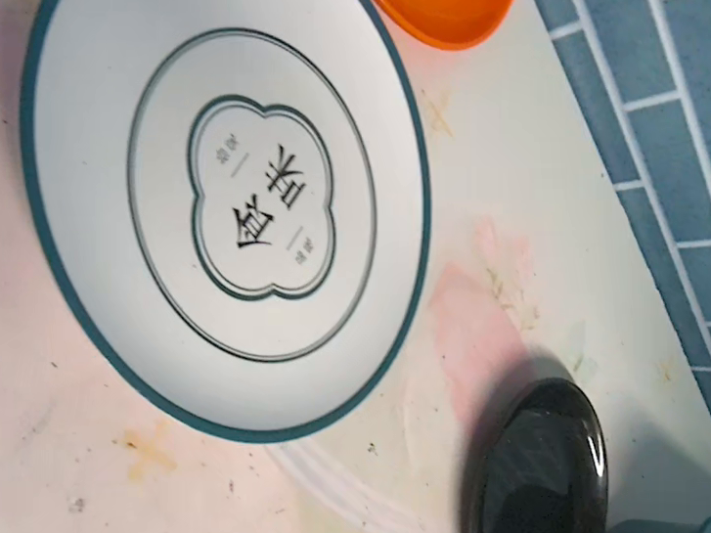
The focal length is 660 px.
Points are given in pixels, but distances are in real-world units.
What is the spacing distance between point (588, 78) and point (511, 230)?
14.3 centimetres

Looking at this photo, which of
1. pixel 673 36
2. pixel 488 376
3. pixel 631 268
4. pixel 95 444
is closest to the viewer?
pixel 95 444

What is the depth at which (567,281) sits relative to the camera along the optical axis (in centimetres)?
44.3

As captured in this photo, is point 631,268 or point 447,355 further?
point 631,268

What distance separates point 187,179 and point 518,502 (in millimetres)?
258

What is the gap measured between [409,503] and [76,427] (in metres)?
0.176

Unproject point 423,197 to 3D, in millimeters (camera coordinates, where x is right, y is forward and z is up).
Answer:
(31, 319, 27)

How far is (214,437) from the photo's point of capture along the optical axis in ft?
0.812

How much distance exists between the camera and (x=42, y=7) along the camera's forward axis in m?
0.201

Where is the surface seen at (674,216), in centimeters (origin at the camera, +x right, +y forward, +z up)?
(23.8, 52.4, 2.9)

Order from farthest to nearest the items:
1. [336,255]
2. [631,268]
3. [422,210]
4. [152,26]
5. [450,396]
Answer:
[631,268] → [450,396] → [422,210] → [336,255] → [152,26]

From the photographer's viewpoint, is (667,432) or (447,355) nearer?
(447,355)

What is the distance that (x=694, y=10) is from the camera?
420mm

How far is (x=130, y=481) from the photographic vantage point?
221 mm

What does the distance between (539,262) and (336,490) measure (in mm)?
202

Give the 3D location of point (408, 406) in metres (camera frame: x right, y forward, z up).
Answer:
(0.026, 0.328, -0.068)

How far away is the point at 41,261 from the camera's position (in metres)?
0.208

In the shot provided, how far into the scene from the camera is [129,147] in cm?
22.9

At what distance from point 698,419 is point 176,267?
1.777ft

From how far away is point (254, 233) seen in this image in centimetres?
26.4

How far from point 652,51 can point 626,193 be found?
0.113 meters

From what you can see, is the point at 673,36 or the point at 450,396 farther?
the point at 673,36

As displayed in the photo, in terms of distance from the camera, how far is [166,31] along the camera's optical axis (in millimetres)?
243
